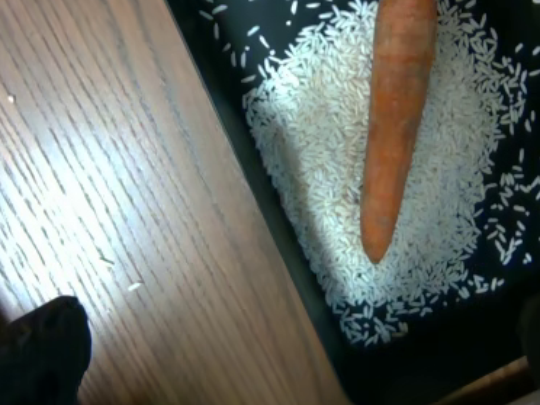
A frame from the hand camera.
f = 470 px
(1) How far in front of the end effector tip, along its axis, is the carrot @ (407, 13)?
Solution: 14 centimeters
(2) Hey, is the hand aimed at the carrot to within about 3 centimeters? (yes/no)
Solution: no
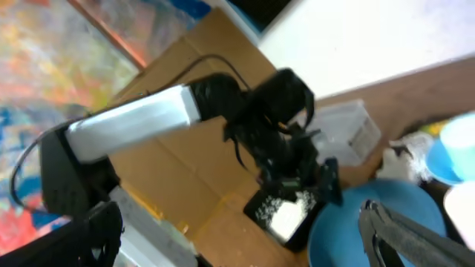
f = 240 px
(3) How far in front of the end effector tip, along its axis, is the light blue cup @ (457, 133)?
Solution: 21 centimeters
